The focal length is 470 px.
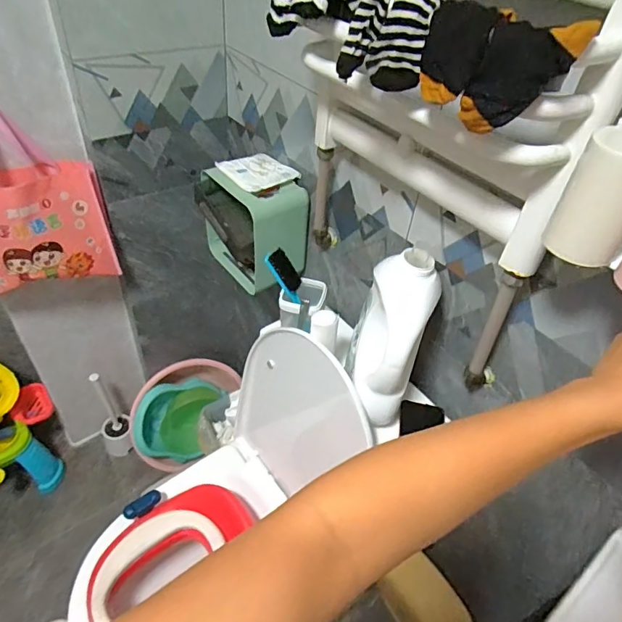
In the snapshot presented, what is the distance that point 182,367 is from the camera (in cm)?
134.7

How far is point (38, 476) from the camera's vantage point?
4.286 ft

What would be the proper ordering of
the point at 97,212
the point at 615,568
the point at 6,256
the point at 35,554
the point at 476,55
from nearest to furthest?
the point at 476,55
the point at 615,568
the point at 6,256
the point at 97,212
the point at 35,554

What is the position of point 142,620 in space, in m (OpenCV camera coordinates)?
(-0.074, 0.136, 0.208)

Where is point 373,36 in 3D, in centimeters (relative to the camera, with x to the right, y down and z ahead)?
(6.3, -27.7, 47.8)

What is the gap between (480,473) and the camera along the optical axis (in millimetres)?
300

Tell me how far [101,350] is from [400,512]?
3.804 ft

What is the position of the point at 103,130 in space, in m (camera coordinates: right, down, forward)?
(-0.397, -0.346, 0.905)

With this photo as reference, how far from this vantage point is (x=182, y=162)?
1.040 m

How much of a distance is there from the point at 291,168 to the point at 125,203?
37.7 centimetres

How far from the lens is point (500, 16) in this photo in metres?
0.404

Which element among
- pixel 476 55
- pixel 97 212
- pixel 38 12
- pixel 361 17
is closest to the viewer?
pixel 476 55

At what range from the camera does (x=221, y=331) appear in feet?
4.585

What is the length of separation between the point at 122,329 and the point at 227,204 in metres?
0.546

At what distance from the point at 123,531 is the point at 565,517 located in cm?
79.1

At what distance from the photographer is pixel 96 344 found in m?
1.255

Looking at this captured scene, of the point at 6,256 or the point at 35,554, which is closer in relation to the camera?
the point at 6,256

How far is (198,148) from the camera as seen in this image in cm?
104.3

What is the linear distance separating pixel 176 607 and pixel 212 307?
115.8 centimetres

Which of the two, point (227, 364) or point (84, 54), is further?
point (227, 364)

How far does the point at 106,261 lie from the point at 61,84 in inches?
13.65

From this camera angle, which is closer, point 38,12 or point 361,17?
point 361,17

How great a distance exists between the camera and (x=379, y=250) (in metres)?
0.829
